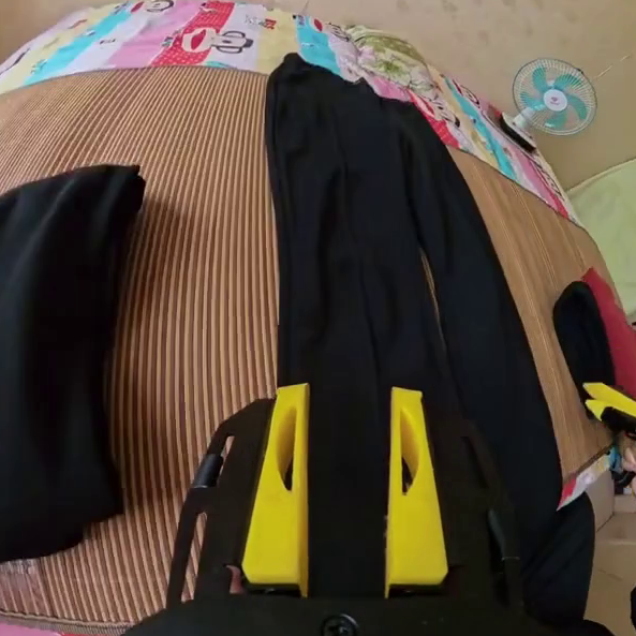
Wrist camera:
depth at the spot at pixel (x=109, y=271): 22.1 cm
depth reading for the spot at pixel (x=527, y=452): 32.8 cm
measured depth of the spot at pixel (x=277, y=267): 31.6 cm
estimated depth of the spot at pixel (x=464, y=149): 69.3 cm
